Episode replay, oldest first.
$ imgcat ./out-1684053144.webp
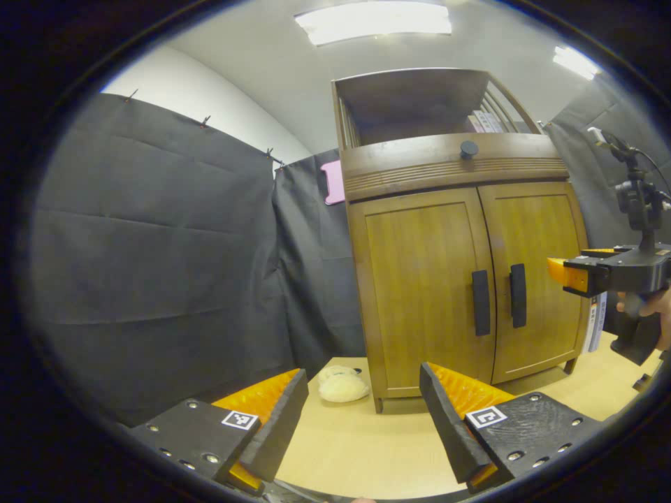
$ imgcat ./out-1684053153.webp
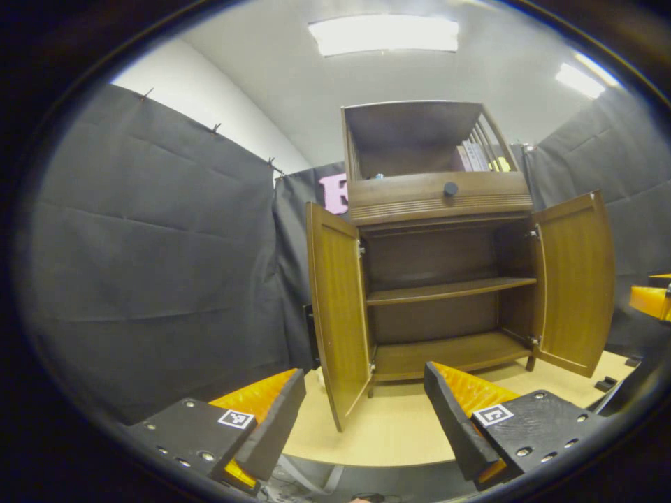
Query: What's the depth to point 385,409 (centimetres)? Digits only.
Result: 21.6
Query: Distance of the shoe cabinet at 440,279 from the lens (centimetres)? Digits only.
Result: 38.4
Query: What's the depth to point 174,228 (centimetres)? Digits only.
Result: 39.2
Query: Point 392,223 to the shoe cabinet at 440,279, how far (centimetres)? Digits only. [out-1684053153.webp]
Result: 21.4
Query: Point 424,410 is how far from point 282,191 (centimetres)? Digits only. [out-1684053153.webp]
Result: 74.4
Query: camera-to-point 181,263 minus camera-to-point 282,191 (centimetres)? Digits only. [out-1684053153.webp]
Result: -30.5
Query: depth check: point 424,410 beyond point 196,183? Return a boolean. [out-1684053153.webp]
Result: false
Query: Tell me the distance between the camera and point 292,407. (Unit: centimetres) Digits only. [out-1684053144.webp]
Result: 9.4
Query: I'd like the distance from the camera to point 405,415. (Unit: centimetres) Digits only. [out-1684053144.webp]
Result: 31.7
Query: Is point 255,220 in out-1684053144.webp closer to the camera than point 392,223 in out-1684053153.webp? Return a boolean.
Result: false
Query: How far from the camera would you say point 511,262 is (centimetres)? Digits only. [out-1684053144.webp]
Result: 26.6
